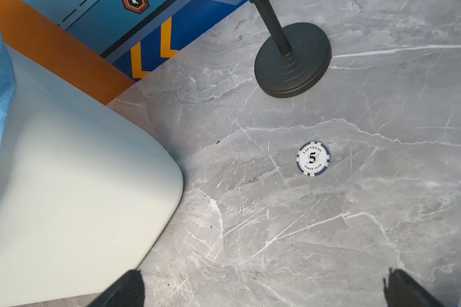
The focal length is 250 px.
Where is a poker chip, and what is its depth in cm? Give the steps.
Pixel: (313, 154)
Edge pixels: (300, 171), (325, 146)
Apparent size = √((325 − 300)² + (171 − 146)²) = 35 px
Actual size ≈ 4.0 cm
Distance from the camera = focal length × actual size / apparent size = 250 × 4.0 / 35 = 28.6 cm
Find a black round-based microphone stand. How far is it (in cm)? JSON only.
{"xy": [293, 60], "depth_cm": 33.9}
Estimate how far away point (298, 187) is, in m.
0.290
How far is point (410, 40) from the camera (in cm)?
29.5
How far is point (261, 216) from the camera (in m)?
0.296
